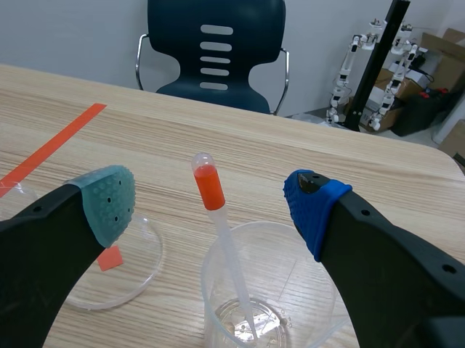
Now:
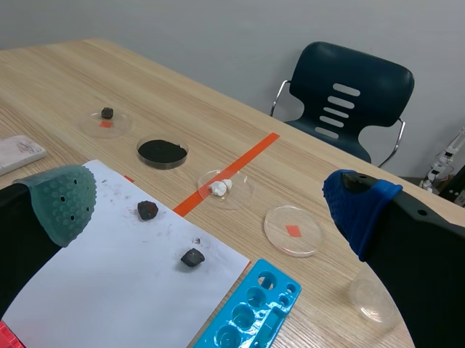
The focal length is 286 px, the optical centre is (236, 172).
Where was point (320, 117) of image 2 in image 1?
[201, 70]
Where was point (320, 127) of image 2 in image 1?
[204, 81]
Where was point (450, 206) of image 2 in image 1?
[343, 135]
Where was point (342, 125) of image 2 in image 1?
[227, 72]
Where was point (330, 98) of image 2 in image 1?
[203, 45]
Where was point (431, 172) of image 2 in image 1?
[333, 99]
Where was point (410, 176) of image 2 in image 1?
[316, 108]
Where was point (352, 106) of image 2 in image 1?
[229, 47]
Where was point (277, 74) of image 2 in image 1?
[135, 30]
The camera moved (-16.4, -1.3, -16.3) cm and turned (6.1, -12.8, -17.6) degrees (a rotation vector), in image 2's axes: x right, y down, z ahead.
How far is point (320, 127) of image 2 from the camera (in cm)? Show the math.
In image 1: (204, 81)
Lens distortion: small
With the camera's turn undone = (204, 81) rotated by (-6.1, 12.8, 17.6) degrees = (291, 117)
Parallax in x = 291 − 320 = -29 px
Pixels from centre = 291 − 236 = 55 px
Depth = (focal length × move right − pixels from centre × move ahead) / parallax = (286 × (-16.4) − 55 × (-16.3)) / (-29) = (-4690.4 − (-896.5)) / (-29) = -3793.9 / (-29) = 130.8 cm
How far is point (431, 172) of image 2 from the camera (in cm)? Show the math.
In image 1: (333, 99)
Lens distortion: small
With the camera's turn undone = (333, 99) rotated by (-6.1, 12.8, 17.6) degrees = (424, 170)
Parallax in x = 424 − 431 = -7 px, too small to triangulate
Estimated depth ≈ 169.8 cm
